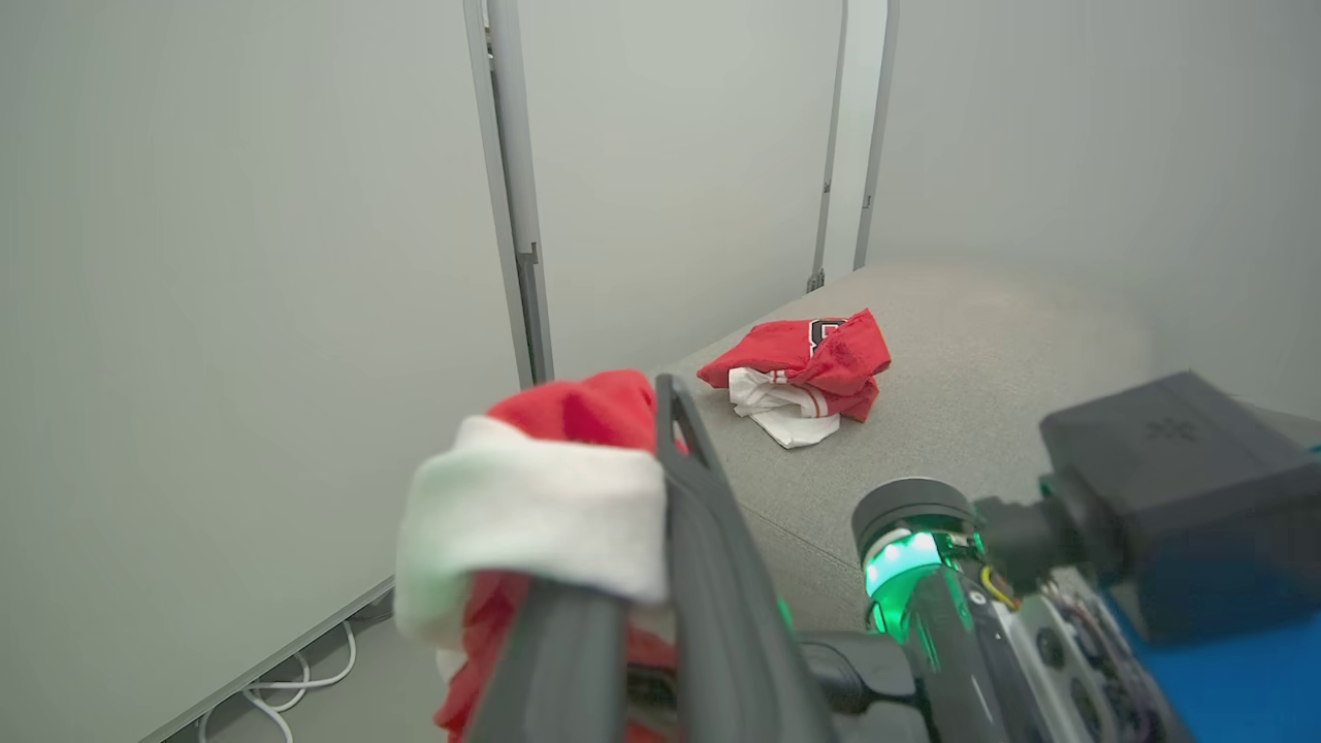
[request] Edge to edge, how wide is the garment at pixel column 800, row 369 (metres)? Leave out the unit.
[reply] 0.168
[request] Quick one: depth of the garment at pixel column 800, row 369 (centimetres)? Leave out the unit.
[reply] 52.1
